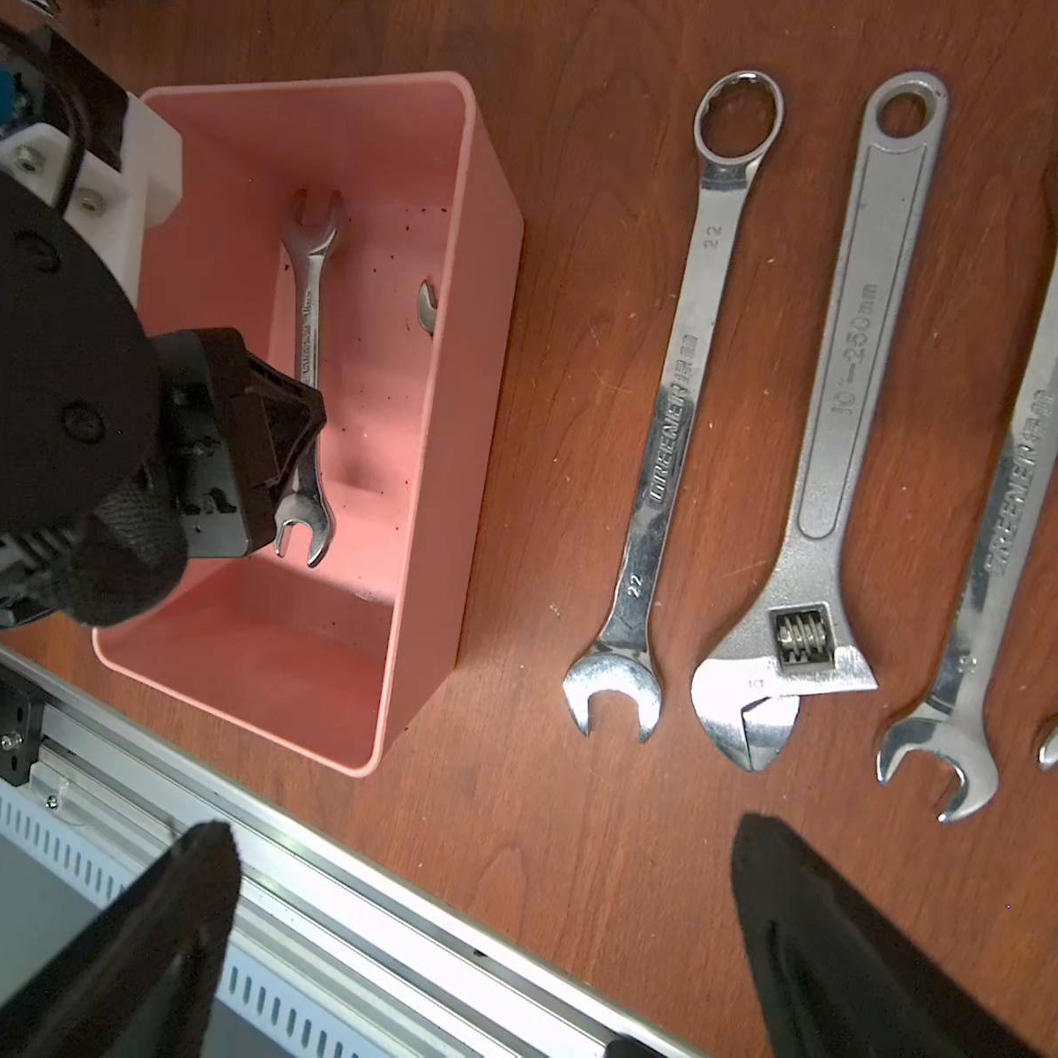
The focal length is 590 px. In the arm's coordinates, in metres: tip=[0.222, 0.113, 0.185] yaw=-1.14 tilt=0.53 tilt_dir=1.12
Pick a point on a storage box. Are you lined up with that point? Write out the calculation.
Storage box: pixel (315, 655)
Going straight down, the gripper lands at: (642, 626)
Gap right in the picture: about -0.160 m
Gap up in the picture: about -0.025 m
Picture right, in the arm's axes = (cos(yaw), sin(yaw)) = (cos(-1.14), sin(-1.14)) = (0.418, -0.909)
Picture up, in the arm's axes = (-sin(yaw), cos(yaw)) = (0.909, 0.418)
Move = gap right * picture right + gap up * picture up = -0.160 * (0.418, -0.909) + (-0.025) * (0.909, 0.418) = (-0.090, 0.135) m
Goal = tip + move = (0.222, 0.113) + (-0.090, 0.135) = (0.132, 0.248) m
Distance to move = sqrt((-0.090)^2 + 0.135^2) = 0.162 m
Lined up (within 0.02 m)? 0.162 >= 0.02, so no
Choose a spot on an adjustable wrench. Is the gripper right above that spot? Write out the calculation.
Adjustable wrench: pixel (791, 651)
Going straight down, the gripper lands at: (642, 626)
Gap right in the picture: about 0.058 m
Gap up in the picture: about -0.003 m
Picture right, in the arm's axes = (cos(yaw), sin(yaw)) = (cos(-1.14), sin(-1.14)) = (0.418, -0.909)
Picture up, in the arm's axes = (-sin(yaw), cos(yaw)) = (0.909, 0.418)
Move = gap right * picture right + gap up * picture up = 0.058 * (0.418, -0.909) + (-0.003) * (0.909, 0.418) = (0.022, -0.054) m
Goal = tip + move = (0.222, 0.113) + (0.022, -0.054) = (0.244, 0.059) m
Distance to move = sqrt(0.022^2 + (-0.054)^2) = 0.058 m
Lined up (within 0.02 m)? 0.058 >= 0.02, so no
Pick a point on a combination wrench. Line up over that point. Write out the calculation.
Combination wrench: pixel (309, 240)
Going straight down, the gripper lands at: (642, 626)
Gap right in the picture: about -0.169 m
Gap up in the picture: about 0.171 m
Picture right, in the arm's axes = (cos(yaw), sin(yaw)) = (cos(-1.14), sin(-1.14)) = (0.418, -0.909)
Picture up, in the arm's axes = (-sin(yaw), cos(yaw)) = (0.909, 0.418)
Move = gap right * picture right + gap up * picture up = -0.169 * (0.418, -0.909) + 0.171 * (0.909, 0.418) = (0.085, 0.225) m
Goal = tip + move = (0.222, 0.113) + (0.085, 0.225) = (0.307, 0.338) m
Distance to move = sqrt(0.085^2 + 0.225^2) = 0.241 m
Lined up to begin with (within 0.02 m)? 0.241 >= 0.02, so no
